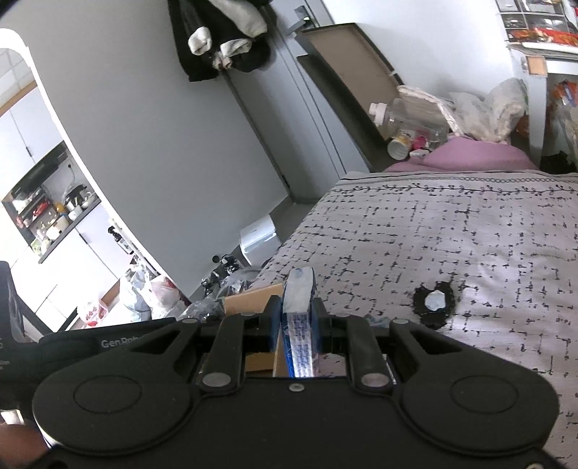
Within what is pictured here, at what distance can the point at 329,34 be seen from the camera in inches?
26.03

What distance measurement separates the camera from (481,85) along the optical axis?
2.071 ft

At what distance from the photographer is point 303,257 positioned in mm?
499

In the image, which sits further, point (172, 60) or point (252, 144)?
point (252, 144)

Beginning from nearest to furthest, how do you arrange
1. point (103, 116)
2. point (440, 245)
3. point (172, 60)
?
point (440, 245), point (103, 116), point (172, 60)

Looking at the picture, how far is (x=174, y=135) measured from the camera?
1.164 m

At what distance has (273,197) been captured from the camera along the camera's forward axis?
1.645 metres

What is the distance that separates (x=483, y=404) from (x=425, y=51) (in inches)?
39.80

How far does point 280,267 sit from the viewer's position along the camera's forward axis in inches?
19.82

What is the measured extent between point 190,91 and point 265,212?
83.2 cm

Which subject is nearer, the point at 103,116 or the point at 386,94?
the point at 386,94

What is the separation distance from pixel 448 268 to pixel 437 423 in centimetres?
34.7

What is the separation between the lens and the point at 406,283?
35.4 cm

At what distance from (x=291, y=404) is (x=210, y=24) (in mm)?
1236

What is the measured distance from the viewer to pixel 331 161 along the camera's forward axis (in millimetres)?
1335

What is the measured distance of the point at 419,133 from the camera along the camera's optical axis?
0.674 meters

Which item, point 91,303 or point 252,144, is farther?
point 91,303

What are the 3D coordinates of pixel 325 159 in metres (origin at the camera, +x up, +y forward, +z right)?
(0.410, 1.351, 0.149)

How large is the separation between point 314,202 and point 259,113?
62.2cm

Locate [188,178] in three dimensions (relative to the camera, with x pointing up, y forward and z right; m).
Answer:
(0.304, 1.257, -0.542)

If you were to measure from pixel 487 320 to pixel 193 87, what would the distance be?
1486 millimetres

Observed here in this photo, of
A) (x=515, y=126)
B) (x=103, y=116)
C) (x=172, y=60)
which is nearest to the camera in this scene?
(x=515, y=126)

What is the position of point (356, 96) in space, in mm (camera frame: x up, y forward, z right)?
(385, 649, 162)
